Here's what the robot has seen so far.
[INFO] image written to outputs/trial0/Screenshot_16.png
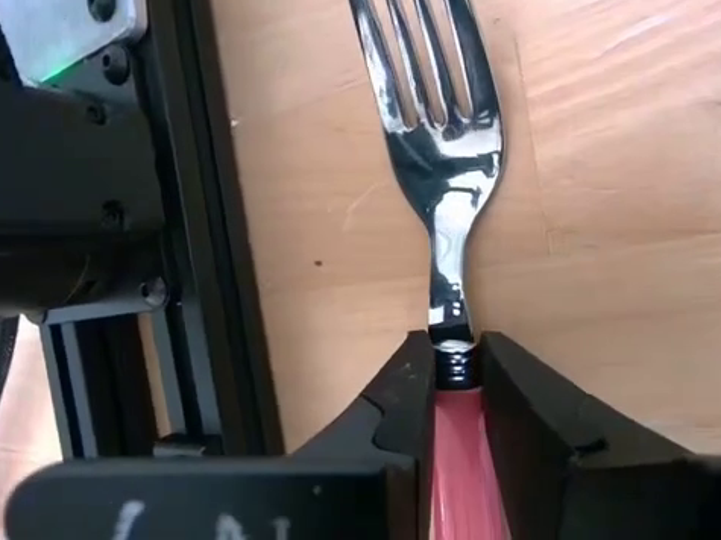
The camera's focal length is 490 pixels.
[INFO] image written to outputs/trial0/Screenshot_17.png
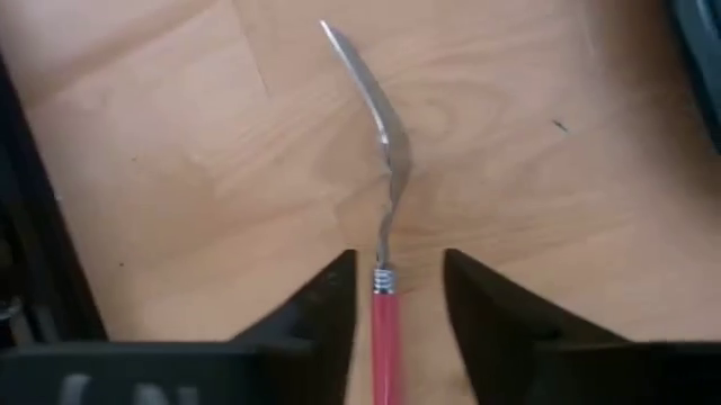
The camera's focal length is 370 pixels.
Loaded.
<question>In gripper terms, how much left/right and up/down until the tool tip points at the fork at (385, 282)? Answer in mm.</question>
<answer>To line the gripper up with the fork at (385, 282), it should move 1 mm to the left and 23 mm down.</answer>
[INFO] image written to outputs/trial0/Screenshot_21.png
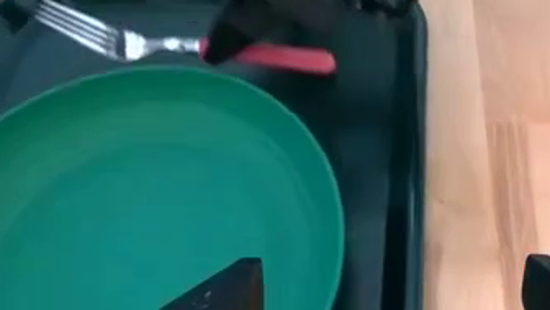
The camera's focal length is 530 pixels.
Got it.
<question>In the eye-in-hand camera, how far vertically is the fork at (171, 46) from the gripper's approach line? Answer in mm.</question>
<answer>In the tool frame, the up-or-down offset from the tool line to the fork at (171, 46) is 19 mm up.</answer>
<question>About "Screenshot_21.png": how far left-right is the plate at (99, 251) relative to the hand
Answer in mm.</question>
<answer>The arm's lateral step to align the jaws with the plate at (99, 251) is 161 mm to the left.</answer>
